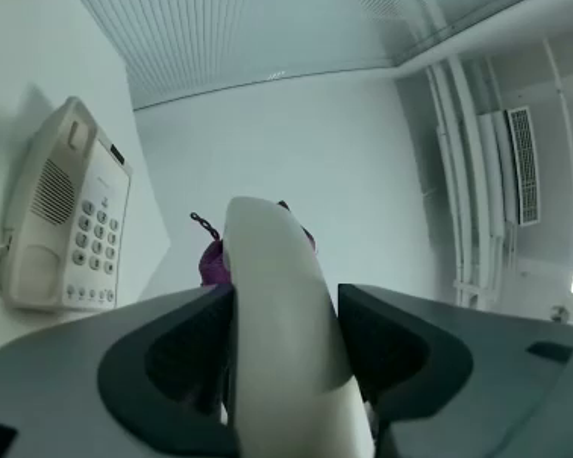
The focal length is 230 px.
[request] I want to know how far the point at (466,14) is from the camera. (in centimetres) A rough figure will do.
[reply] ~63 cm
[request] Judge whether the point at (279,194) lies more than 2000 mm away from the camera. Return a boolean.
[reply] false
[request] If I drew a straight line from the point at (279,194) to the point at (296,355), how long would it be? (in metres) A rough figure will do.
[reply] ~1.36 m
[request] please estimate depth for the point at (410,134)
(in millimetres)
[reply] ~1706 mm
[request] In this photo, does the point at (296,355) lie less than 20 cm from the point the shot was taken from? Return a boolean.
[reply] true
